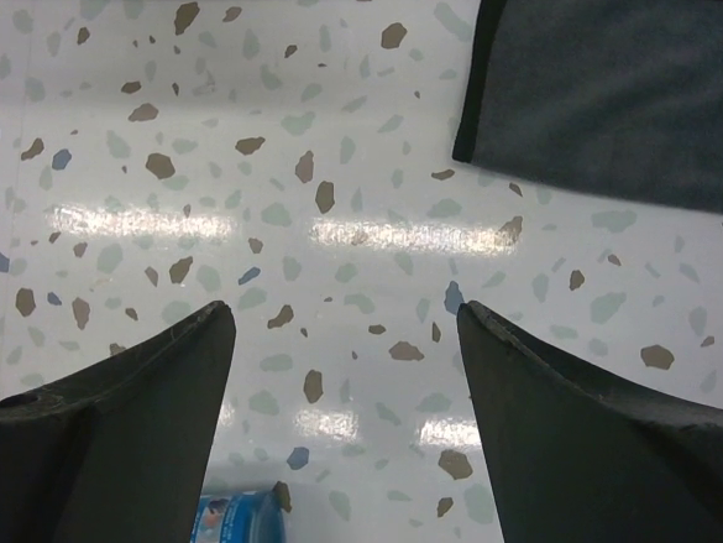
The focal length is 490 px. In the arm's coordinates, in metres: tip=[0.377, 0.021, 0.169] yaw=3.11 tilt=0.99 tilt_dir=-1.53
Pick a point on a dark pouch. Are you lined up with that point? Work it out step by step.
Dark pouch: at (601, 85)
Where the gripper would land if lowered straight down: (372, 309)
Error right in the picture ≈ 0.140 m
Error up in the picture ≈ 0.134 m
Picture right, in the arm's axes = (cos(yaw), sin(yaw)) = (cos(3.11), sin(3.11)) = (-1.000, 0.032)
Picture up, in the arm's axes = (-sin(yaw), cos(yaw)) = (-0.032, -1.000)
Move = error right * picture right + error up * picture up = 0.140 * (-1.000, 0.032) + 0.134 * (-0.032, -1.000) = (-0.144, -0.130) m
Goal = tip + move = (0.377, 0.021) + (-0.144, -0.130) = (0.233, -0.109) m
Distance to move = sqrt((-0.144)^2 + (-0.130)^2) = 0.194 m
Lined up (within 0.02 m)? 0.194 >= 0.02, so no
